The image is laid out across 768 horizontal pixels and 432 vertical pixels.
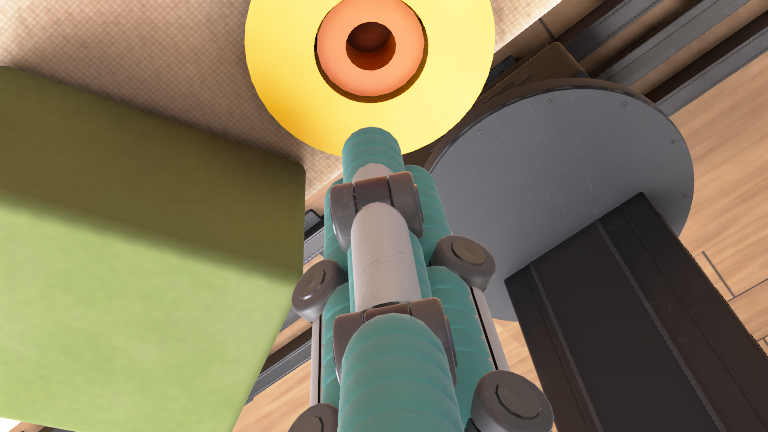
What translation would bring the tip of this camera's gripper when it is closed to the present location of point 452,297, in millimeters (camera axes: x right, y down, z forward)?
(15, 22, -39)

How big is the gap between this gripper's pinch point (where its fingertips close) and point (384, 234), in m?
0.051

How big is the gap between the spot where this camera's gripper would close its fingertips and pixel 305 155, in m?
0.218

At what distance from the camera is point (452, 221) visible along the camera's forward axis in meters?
1.005

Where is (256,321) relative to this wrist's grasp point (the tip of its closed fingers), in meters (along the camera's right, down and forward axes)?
(-0.059, 0.054, 0.134)

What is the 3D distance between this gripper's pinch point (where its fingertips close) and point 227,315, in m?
0.157

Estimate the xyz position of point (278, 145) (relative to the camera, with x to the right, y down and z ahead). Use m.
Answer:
(-0.061, -0.041, 0.382)

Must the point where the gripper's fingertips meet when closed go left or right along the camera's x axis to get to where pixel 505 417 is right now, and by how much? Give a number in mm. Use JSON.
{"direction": "right", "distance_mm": 22}

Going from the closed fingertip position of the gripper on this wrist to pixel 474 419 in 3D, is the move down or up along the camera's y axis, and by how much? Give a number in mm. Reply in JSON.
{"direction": "down", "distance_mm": 40}

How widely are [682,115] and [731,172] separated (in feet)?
0.611

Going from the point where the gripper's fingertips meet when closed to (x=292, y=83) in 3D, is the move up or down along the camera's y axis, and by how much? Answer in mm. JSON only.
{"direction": "up", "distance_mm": 60}

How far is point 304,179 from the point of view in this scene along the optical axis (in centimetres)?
37.5

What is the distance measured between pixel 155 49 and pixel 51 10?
0.168 feet

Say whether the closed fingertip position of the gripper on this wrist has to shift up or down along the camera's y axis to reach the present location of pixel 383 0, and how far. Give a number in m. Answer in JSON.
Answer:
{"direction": "up", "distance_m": 0.096}

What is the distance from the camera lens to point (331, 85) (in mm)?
330

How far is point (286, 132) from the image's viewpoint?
377mm

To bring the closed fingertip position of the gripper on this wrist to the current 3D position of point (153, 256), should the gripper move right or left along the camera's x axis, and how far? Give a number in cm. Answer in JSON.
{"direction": "left", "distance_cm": 9.8}

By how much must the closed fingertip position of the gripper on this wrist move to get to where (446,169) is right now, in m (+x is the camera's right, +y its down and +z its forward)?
(0.091, -0.062, 0.776)

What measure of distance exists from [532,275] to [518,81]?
0.997 ft

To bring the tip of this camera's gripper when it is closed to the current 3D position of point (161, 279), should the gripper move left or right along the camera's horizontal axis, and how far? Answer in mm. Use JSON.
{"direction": "left", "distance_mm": 97}
